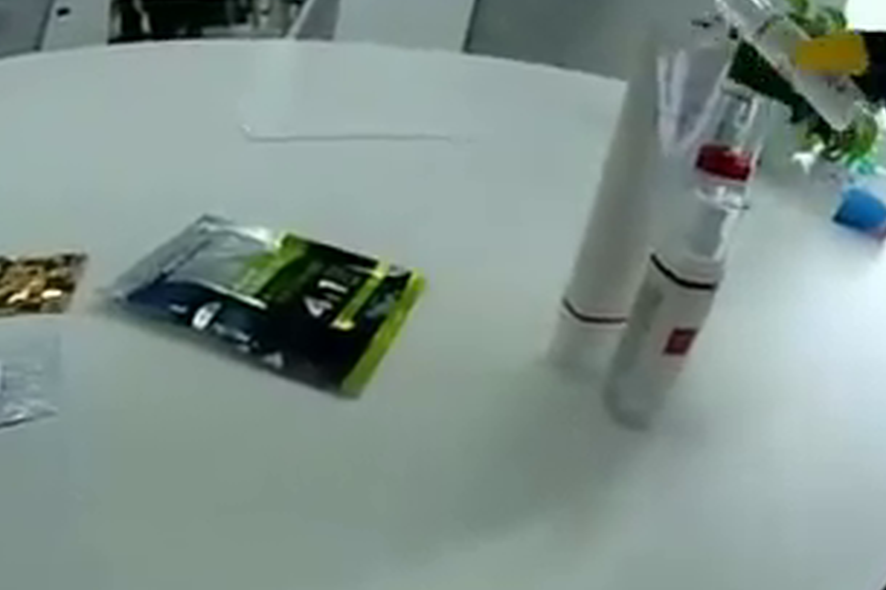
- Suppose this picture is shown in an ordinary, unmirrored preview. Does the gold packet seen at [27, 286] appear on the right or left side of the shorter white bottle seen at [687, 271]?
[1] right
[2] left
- [2]
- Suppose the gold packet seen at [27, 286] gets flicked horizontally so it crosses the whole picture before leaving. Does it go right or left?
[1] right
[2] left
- [1]
